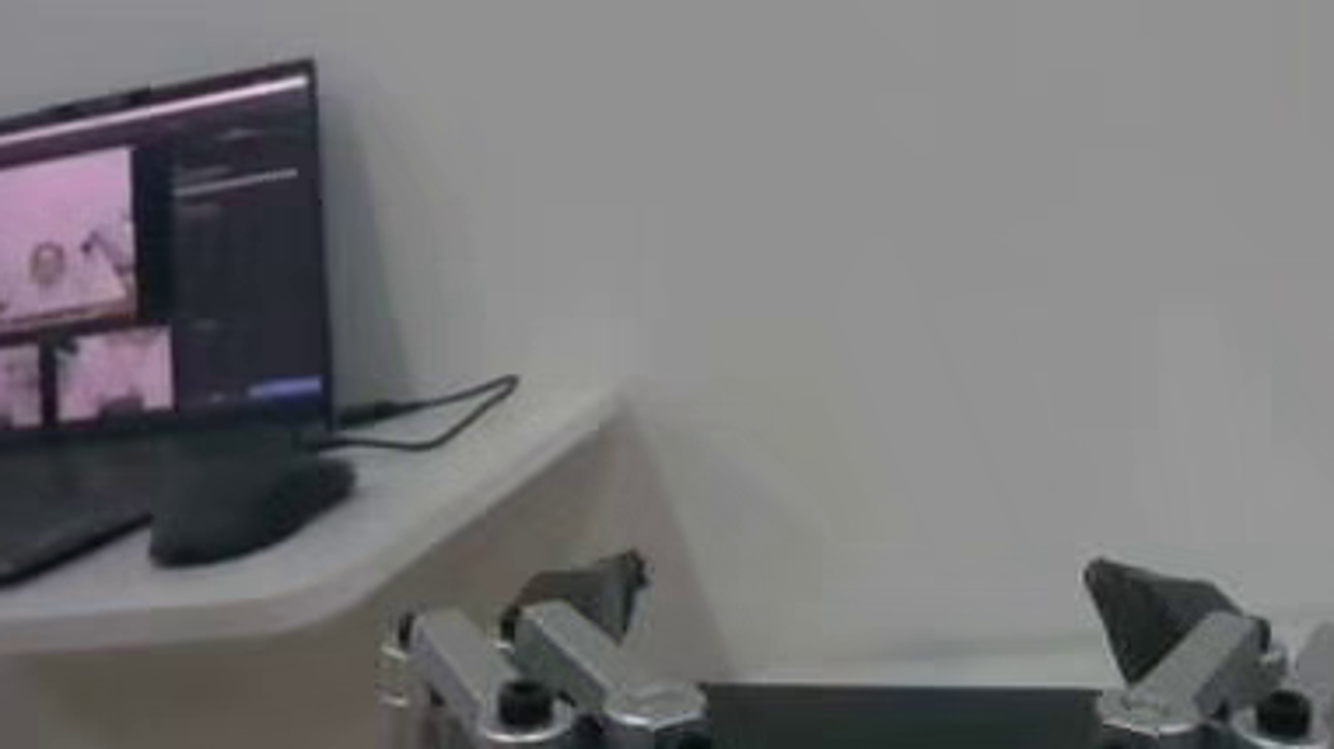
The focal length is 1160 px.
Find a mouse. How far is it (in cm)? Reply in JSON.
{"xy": [218, 526], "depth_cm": 51.6}
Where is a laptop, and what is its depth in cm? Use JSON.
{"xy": [110, 222], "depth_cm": 80.9}
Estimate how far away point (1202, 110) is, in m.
0.699
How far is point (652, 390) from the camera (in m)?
0.793
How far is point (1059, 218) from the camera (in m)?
0.724
